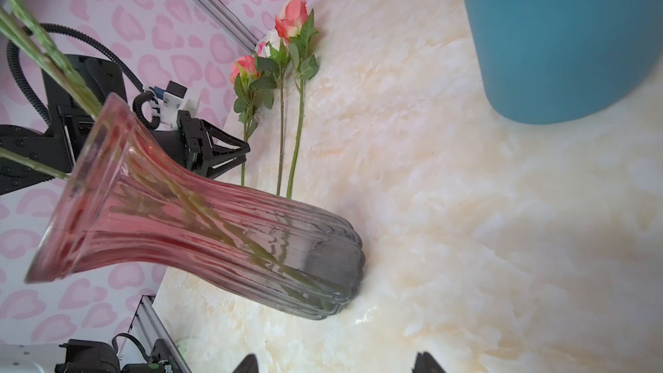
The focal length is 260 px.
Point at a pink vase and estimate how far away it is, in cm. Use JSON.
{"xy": [266, 246], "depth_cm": 19.3}
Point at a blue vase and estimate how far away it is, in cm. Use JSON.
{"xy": [568, 48], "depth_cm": 13.9}
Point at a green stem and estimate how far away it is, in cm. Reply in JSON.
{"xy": [295, 157], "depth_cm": 40.4}
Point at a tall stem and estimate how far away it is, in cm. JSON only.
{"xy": [284, 69], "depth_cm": 52.1}
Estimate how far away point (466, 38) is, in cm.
26.6
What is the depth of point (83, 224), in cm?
10.8
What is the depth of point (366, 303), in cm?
24.6
